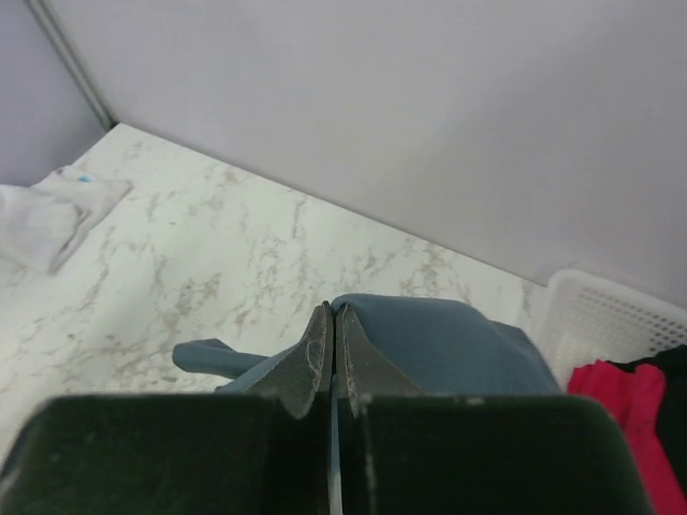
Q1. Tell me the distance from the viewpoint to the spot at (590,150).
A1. 0.479 m.

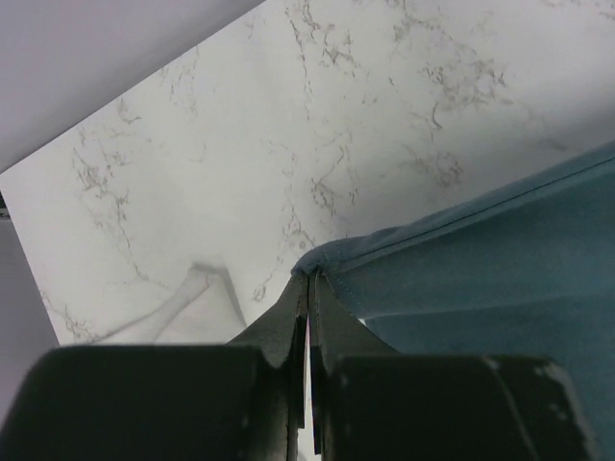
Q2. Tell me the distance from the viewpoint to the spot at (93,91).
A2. 0.249 m.

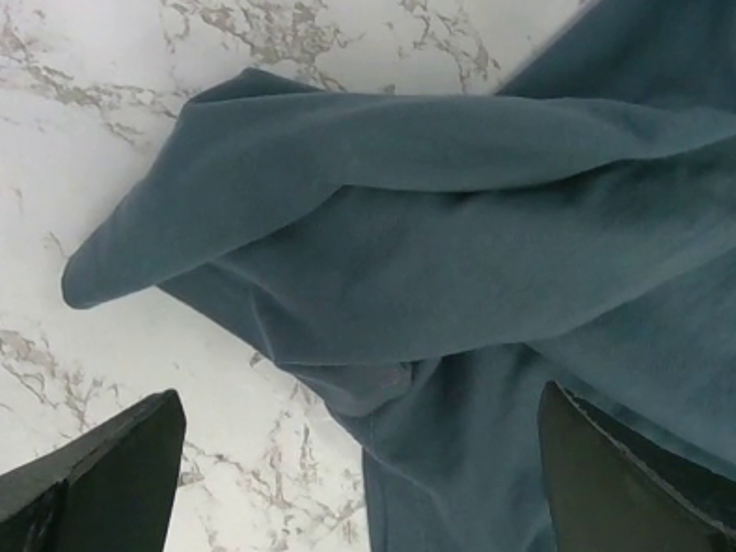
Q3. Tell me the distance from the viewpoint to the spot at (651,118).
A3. 0.225 m.

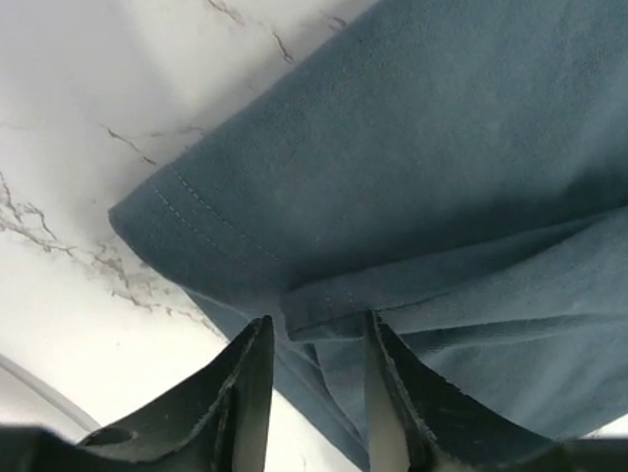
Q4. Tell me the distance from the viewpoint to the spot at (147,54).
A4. 0.128 m.

